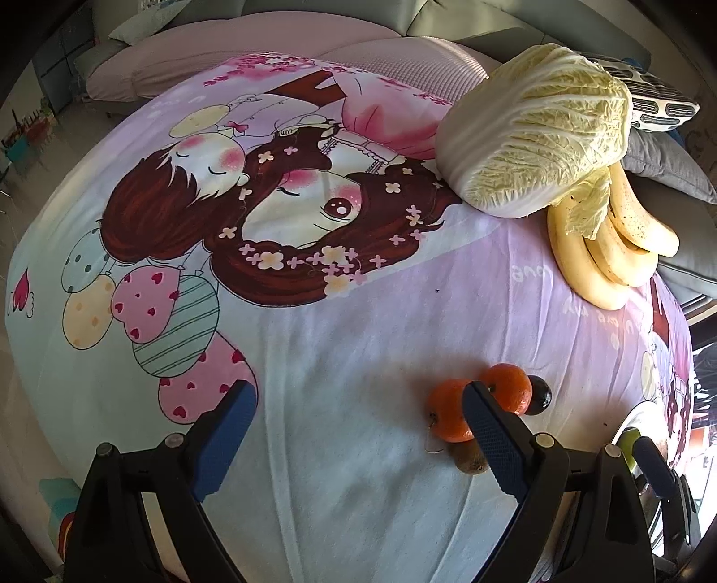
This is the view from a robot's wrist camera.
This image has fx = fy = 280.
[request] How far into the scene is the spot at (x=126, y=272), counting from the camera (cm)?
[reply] 15.4cm.
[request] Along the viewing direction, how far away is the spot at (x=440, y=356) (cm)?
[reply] 16.6cm.
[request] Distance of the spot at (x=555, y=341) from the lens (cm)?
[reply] 18.1cm.
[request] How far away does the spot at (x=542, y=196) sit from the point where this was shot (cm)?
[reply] 15.3cm.
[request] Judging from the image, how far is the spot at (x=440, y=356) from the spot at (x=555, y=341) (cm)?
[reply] 11.1cm.
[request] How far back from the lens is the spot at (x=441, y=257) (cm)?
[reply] 19.0cm.
